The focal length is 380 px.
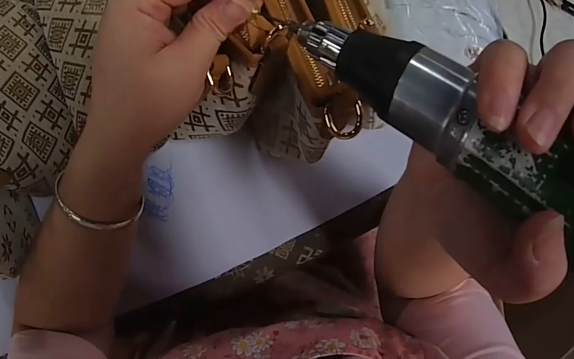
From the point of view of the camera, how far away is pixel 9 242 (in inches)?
8.95

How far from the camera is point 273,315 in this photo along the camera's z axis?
403 mm

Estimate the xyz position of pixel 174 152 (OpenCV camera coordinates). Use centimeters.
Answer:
(-10.5, -2.5, 34.6)

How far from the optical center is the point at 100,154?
180 millimetres

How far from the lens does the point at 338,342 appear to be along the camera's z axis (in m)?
0.255

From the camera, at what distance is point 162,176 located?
0.345 metres

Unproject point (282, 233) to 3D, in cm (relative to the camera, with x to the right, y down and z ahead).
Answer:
(-0.3, 5.0, 35.7)

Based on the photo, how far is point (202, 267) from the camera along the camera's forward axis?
34.8 centimetres

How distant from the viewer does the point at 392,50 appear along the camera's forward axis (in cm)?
13.9

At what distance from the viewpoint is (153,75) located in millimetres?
162

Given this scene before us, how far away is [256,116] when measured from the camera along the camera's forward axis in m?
0.325
